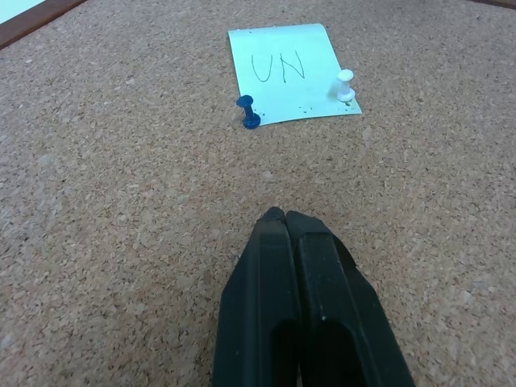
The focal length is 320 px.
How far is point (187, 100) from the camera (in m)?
0.142
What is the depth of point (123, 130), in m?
0.132
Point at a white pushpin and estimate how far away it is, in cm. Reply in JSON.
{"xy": [344, 85], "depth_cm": 13.6}
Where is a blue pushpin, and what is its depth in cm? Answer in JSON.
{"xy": [247, 114], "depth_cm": 12.9}
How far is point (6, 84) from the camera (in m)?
0.149
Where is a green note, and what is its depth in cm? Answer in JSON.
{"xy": [289, 72], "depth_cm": 15.4}
